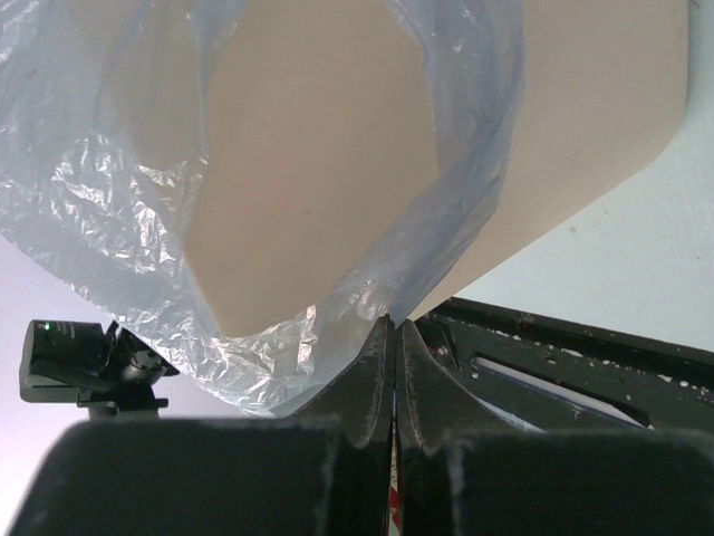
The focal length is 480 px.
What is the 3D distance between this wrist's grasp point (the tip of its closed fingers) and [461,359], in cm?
49.7

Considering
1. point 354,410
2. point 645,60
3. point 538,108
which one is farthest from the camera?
point 645,60

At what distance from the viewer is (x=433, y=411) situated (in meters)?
0.08

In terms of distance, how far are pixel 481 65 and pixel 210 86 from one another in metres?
0.08

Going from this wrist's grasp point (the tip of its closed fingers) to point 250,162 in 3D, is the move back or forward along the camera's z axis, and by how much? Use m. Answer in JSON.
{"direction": "back", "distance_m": 0.020}

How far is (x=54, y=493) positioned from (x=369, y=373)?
67 millimetres

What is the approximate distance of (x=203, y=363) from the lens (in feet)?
0.47

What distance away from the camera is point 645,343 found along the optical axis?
344mm

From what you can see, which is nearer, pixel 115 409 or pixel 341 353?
pixel 341 353

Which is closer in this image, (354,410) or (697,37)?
(354,410)

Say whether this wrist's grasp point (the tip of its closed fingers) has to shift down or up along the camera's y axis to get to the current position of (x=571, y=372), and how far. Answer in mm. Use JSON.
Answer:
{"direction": "down", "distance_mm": 80}

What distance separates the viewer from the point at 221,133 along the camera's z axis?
125 millimetres

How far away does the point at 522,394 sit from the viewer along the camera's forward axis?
51.7 cm

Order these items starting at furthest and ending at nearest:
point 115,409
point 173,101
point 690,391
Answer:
1. point 115,409
2. point 690,391
3. point 173,101

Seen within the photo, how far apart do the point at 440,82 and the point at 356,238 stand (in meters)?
0.05

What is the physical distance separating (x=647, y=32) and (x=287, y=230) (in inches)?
7.41

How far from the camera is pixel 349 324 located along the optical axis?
0.14 meters

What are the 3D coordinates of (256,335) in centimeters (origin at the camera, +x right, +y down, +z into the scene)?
(-2.9, 1.9, 14.2)

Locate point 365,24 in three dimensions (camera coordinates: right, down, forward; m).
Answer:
(0.002, -0.066, 0.130)

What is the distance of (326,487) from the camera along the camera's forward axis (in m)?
0.03

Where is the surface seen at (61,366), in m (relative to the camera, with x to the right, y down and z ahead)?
(-0.253, 0.085, 0.435)

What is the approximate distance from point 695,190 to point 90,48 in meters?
0.30

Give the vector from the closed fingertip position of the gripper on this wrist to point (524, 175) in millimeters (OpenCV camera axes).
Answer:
(51, -51, 26)

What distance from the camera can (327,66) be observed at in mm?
129

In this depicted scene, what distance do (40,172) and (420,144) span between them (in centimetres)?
10.2

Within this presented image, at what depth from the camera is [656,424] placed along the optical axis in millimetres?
363

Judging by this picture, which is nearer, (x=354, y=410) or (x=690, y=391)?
(x=354, y=410)
